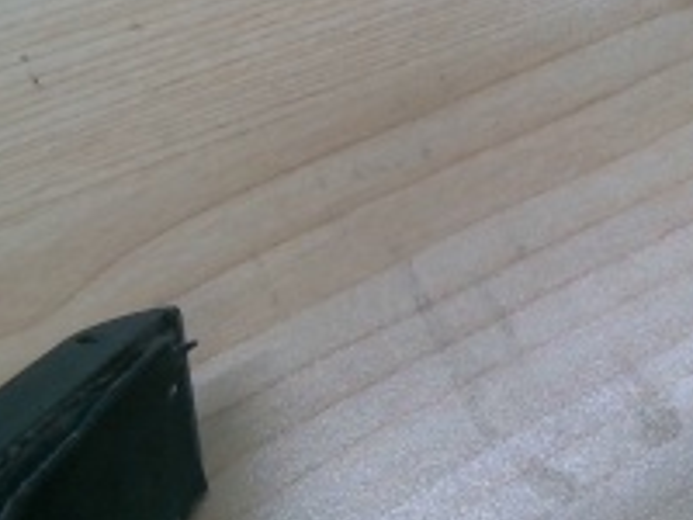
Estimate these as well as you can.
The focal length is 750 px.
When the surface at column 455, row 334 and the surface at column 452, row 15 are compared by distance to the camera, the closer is the surface at column 455, row 334.
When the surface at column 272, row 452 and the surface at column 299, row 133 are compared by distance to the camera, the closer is the surface at column 272, row 452.
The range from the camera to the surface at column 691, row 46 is 4.9 in.
